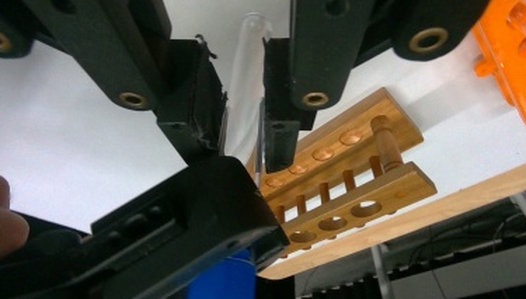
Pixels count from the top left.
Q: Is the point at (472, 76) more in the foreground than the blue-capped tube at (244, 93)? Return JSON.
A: {"answer": false}
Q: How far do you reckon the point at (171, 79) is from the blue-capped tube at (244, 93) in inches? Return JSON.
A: {"answer_in": 0.9}
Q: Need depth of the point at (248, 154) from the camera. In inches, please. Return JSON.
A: {"answer_in": 3.2}
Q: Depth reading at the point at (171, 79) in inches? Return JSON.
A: {"answer_in": 3.1}
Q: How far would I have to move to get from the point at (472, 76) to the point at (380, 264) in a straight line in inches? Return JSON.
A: {"answer_in": 65.8}
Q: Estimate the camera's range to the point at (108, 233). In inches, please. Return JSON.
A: {"answer_in": 2.7}
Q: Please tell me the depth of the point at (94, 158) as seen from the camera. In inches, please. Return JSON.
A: {"answer_in": 12.1}
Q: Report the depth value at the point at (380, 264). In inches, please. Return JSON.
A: {"answer_in": 65.7}
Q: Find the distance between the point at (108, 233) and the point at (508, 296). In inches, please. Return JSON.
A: {"answer_in": 79.7}
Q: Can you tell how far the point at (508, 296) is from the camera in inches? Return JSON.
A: {"answer_in": 58.0}
